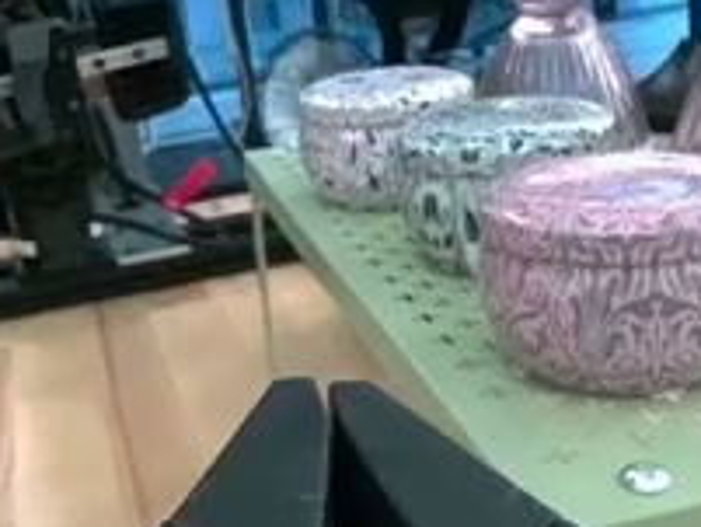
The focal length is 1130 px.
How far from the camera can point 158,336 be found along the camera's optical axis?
661mm

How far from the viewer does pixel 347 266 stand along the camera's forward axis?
34.3cm

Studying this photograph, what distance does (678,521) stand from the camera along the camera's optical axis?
20.8 cm

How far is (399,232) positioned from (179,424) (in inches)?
9.04

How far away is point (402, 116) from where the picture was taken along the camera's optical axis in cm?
38.8

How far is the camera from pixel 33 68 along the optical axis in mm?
527

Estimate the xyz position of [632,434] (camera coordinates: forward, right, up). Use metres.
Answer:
(0.234, 0.056, -0.034)

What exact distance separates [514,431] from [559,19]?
211mm

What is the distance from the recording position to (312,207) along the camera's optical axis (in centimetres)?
40.5

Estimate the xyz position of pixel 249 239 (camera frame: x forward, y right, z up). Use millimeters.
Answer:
(765, -70, 17)

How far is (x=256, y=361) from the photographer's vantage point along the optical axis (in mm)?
616

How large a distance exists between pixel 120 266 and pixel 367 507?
66.1 centimetres

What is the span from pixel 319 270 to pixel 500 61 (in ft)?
0.36

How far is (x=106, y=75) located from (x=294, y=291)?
20.5cm

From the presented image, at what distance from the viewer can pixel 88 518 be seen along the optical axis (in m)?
0.48

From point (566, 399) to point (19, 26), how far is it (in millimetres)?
383

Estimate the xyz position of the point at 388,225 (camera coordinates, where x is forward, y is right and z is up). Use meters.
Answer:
(0.380, 0.012, 0.013)

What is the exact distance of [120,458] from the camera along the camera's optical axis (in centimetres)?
52.7
